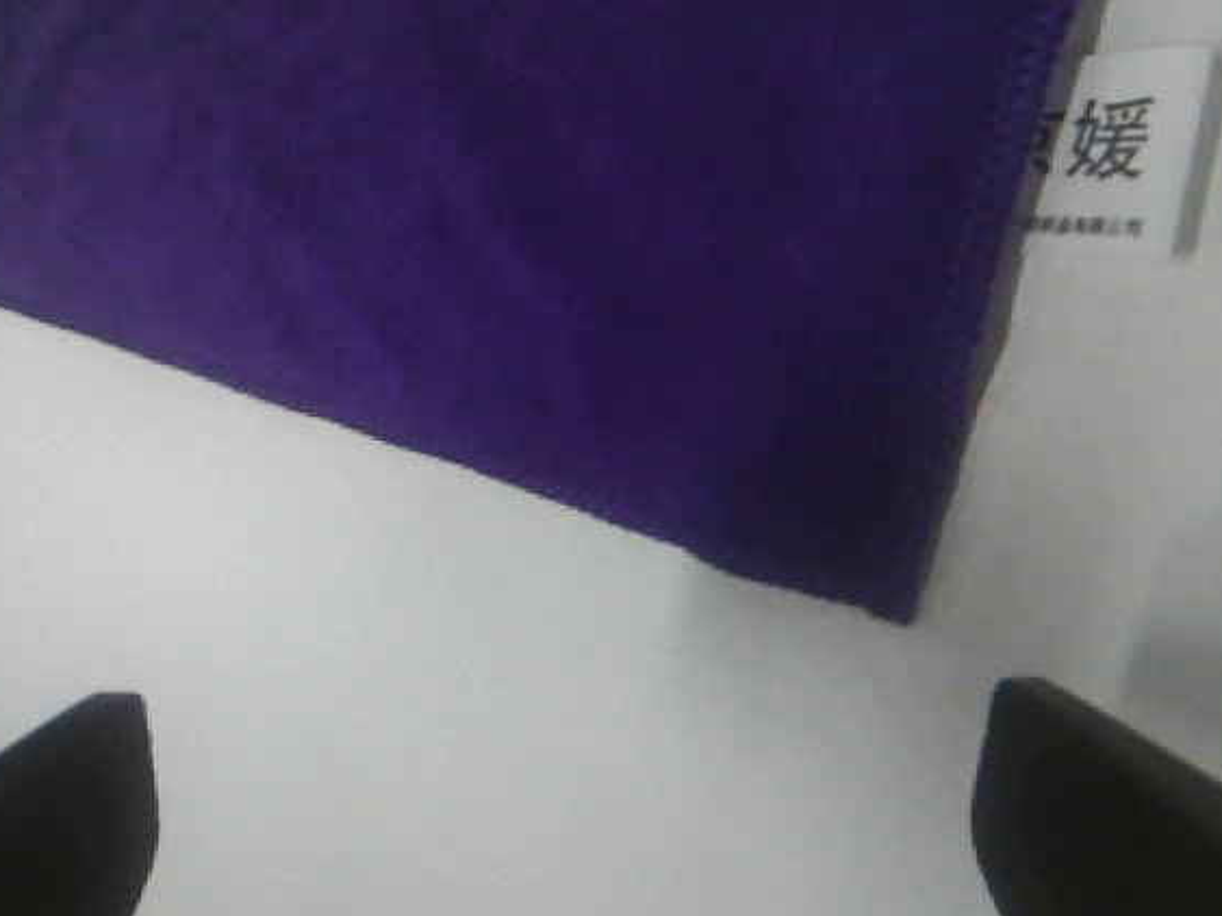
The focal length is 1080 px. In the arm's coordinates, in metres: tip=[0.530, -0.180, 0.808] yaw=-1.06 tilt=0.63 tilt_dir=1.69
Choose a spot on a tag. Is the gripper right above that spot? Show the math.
Tag: pixel (1112, 161)
Going straight down, the gripper lands at: (745, 655)
Offset right in the image ≈ 0.044 m
Offset up in the image ≈ 0.068 m
Image right, in the arm's axes = (cos(yaw), sin(yaw)) = (cos(-1.06), sin(-1.06)) = (0.489, -0.872)
Image up, in the arm's axes = (-sin(yaw), cos(yaw)) = (0.872, 0.489)
Move = offset right · image right + offset up · image up = 0.044 · (0.489, -0.872) + 0.068 · (0.872, 0.489) = (0.081, -0.005) m
Goal = tip + move = (0.530, -0.180) + (0.081, -0.005) = (0.611, -0.185) m
Distance to move = √(0.081² + (-0.005)²) = 0.081 m
Lined up (within 0.02 m)? 0.081 ≥ 0.02, so no
